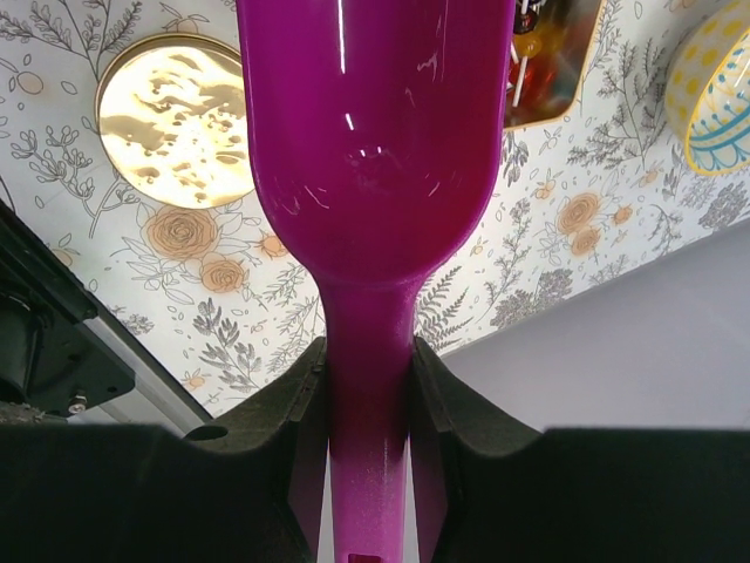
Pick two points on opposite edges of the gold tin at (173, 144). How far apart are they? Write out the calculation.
Physical size ≈ 8.1 cm
Edge pixels: (162, 34), (180, 206)
Size in pixels = √((180 - 162)² + (206 - 34)²) = 173 px
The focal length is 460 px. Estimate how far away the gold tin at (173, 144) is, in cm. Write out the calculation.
Distance = focal length × physical size / size in pixels = 460 × 8.1 / 173 = 21.5 cm
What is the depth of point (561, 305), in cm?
50.9
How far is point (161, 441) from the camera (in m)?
0.034
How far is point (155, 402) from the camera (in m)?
0.353
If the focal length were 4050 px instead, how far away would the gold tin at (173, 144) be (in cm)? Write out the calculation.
Distance = focal length × physical size / size in pixels = 4050 × 8.1 / 173 = 189.6 cm
